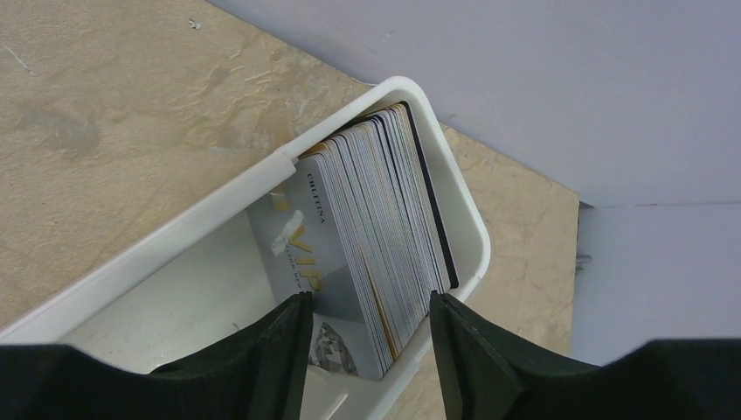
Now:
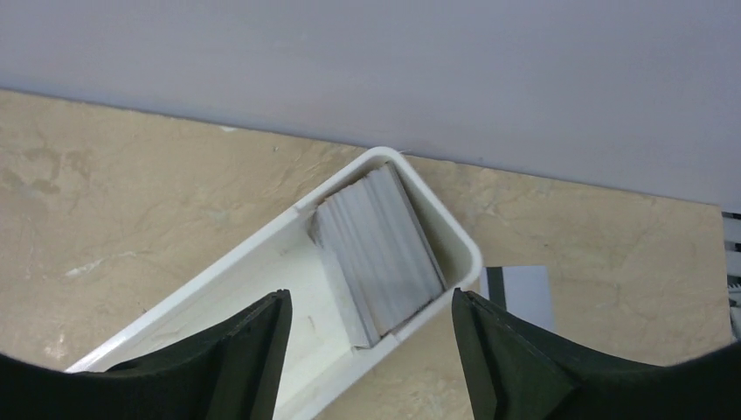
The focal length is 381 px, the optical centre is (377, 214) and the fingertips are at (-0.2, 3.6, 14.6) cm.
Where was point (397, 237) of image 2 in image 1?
[413, 215]
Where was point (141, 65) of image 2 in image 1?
out of view
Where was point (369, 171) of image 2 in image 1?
[379, 111]
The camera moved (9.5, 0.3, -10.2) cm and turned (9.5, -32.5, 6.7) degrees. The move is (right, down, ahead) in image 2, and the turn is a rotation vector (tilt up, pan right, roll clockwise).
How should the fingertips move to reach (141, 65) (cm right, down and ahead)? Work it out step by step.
In image 1: out of view, so can't triangulate
Depth ≈ 25.9 cm
Right of the camera ≈ -16.3 cm
Down from the camera ≈ -10.3 cm
Offset = (right, down, depth) - fingertips = (-16.3, -10.3, 25.9) - (-0.2, 3.6, 14.6) = (-16.1, -13.9, 11.3) cm
If I closed now, would that point be between the fingertips? no
